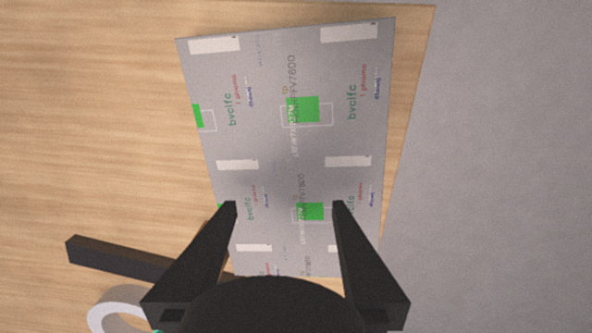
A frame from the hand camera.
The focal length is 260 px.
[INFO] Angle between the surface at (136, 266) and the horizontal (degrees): 0°
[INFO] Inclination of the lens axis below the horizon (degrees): 63°
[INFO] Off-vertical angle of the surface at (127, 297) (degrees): 0°
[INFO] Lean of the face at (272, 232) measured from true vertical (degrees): 90°
